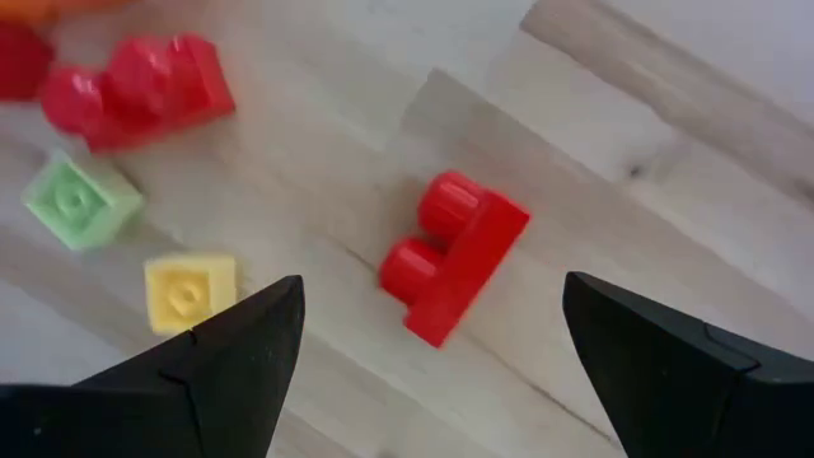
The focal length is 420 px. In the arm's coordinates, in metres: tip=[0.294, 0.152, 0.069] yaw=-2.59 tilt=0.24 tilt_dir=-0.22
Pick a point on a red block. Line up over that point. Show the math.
Red block: pixel (434, 274)
Going straight down, the gripper lands at: (455, 253)
Offset right in the picture ≈ -0.008 m
Offset up in the picture ≈ -0.009 m
Picture right, in the arm's axes = (cos(yaw), sin(yaw)) = (cos(-2.59), sin(-2.59)) = (-0.852, -0.524)
Picture up, in the arm's axes = (-sin(yaw), cos(yaw)) = (0.524, -0.852)
Move = offset right × picture right + offset up × picture up = -0.008 × (-0.852, -0.524) + (-0.009) × (0.524, -0.852) = (0.002, 0.012) m
Goal = tip + move = (0.294, 0.152) + (0.002, 0.012) = (0.296, 0.164) m
Distance to move = √(0.002² + 0.012²) = 0.012 m
Lined up to begin with (within 0.02 m)? 0.012 < 0.02, so yes
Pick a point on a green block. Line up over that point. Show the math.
Green block: pixel (80, 197)
Going straight down, the gripper lands at: (455, 253)
Offset right in the picture ≈ -0.166 m
Offset up in the picture ≈ 0.016 m
Picture right, in the arm's axes = (cos(yaw), sin(yaw)) = (cos(-2.59), sin(-2.59)) = (-0.852, -0.524)
Picture up, in the arm's axes = (-sin(yaw), cos(yaw)) = (0.524, -0.852)
Move = offset right × picture right + offset up × picture up = -0.166 × (-0.852, -0.524) + 0.016 × (0.524, -0.852) = (0.150, 0.073) m
Goal = tip + move = (0.294, 0.152) + (0.150, 0.073) = (0.444, 0.225) m
Distance to move = √(0.150² + 0.073²) = 0.167 m
Lined up to begin with (within 0.02 m)? 0.167 ≥ 0.02, so no
